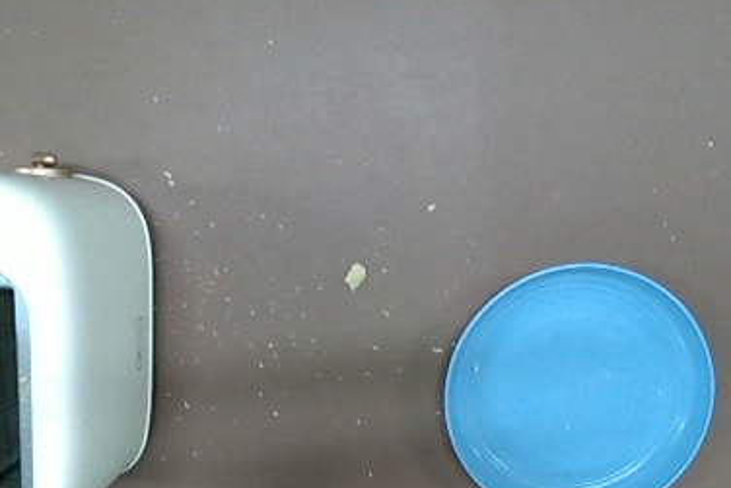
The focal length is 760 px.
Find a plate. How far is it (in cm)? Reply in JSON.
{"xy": [582, 370], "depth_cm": 57.2}
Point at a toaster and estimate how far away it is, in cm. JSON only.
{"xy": [34, 253], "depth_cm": 41.3}
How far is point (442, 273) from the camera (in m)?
0.567
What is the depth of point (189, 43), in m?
0.543
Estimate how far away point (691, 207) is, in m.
0.551
